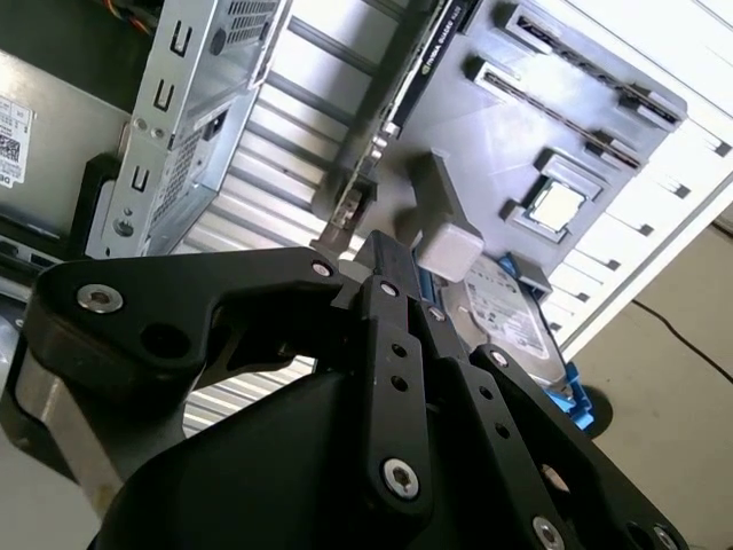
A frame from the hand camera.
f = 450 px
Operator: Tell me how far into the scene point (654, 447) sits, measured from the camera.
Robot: 177.7 centimeters
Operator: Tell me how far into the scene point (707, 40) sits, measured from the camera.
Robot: 31.0 centimeters
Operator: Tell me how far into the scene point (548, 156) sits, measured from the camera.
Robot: 34.0 centimeters
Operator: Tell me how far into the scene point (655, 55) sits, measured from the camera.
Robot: 31.4 centimeters
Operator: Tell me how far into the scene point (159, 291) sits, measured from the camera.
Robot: 7.8 centimeters
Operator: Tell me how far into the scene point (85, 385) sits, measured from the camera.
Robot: 6.6 centimeters
